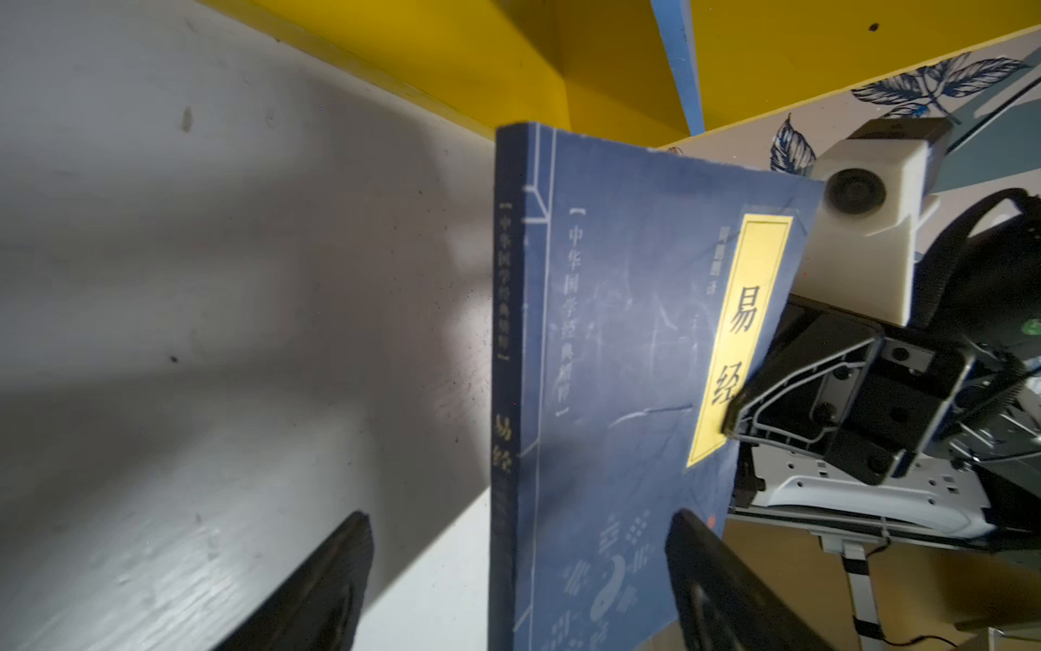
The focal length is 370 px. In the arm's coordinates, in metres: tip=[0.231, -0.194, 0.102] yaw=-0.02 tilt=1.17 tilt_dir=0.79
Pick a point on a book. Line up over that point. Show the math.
Book: pixel (648, 245)
Going straight down, the gripper lands at: (515, 529)
Gap right in the image ≈ 0.005 m
Gap up in the image ≈ 0.066 m
Image right, in the arm's axes = (cos(yaw), sin(yaw)) = (cos(-0.02), sin(-0.02)) = (1.000, -0.020)
Image up, in the arm's axes = (-sin(yaw), cos(yaw)) = (0.020, 1.000)
Move = gap right × image right + gap up × image up = 0.005 × (1.000, -0.020) + 0.066 × (0.020, 1.000) = (0.006, 0.066) m
Goal = tip + move = (0.231, -0.194) + (0.006, 0.066) = (0.237, -0.128) m
Distance to move = √(0.006² + 0.066²) = 0.066 m
Already lined up (within 0.02 m)? 0.066 ≥ 0.02, so no
